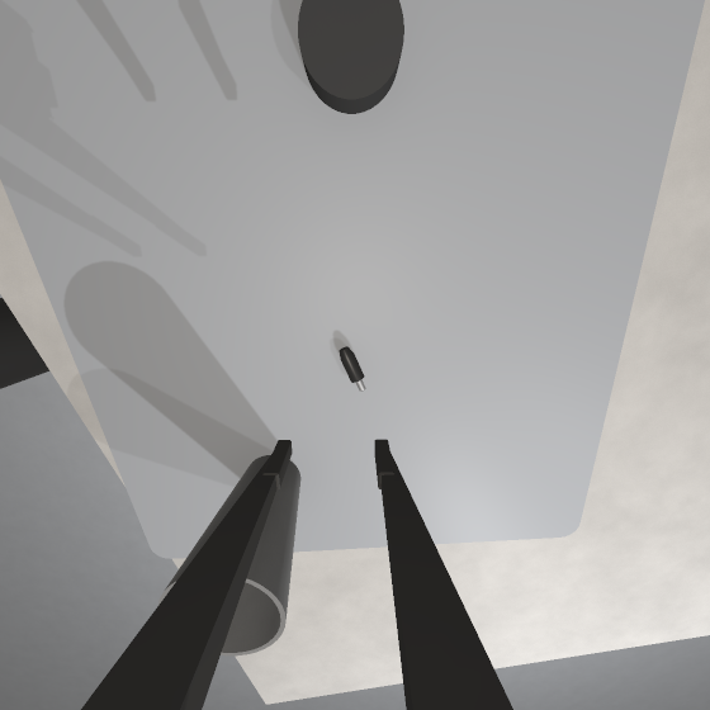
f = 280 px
What's the depth of the plug at 351,367 in this frame? Reply in plain English. Seen from the camera, the plug at 351,367 lies at a depth of 21.7 cm.
Give the depth of the spot at pixel 454,495 relative to the camera. Reply in plain English. The distance between the lens and the spot at pixel 454,495 is 27.1 cm.
What's the depth to the cap at 351,50? Reply in plain English. The depth of the cap at 351,50 is 15.3 cm.
How far do you reckon the cap at 351,50 is from the spot at pixel 454,495? Reply in plain English. The cap at 351,50 and the spot at pixel 454,495 are 33.5 cm apart.
